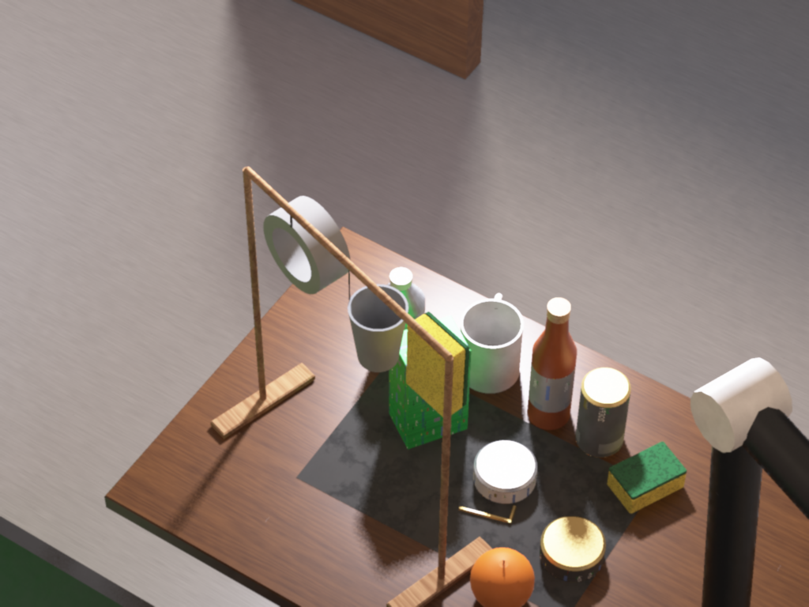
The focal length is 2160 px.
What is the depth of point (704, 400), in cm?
226.2
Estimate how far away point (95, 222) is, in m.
4.301
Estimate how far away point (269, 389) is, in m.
2.991
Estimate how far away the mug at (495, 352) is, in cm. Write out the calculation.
Physical span: about 12.8 cm
Edges: (487, 300), (502, 390)
Span in the image = sqrt((502 - 487)^2 + (390 - 300)^2) = 91 px
Depth = focal length * physical span / span in the image = 2160 * 12.8 / 91 = 303.8 cm
